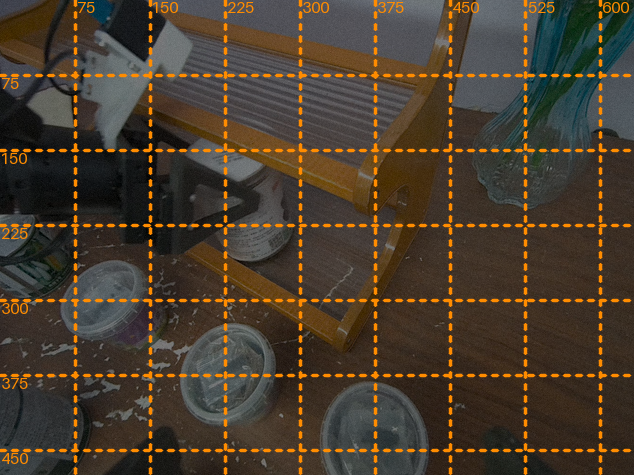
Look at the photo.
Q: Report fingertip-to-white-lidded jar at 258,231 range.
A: Estimated at 0.251 metres.
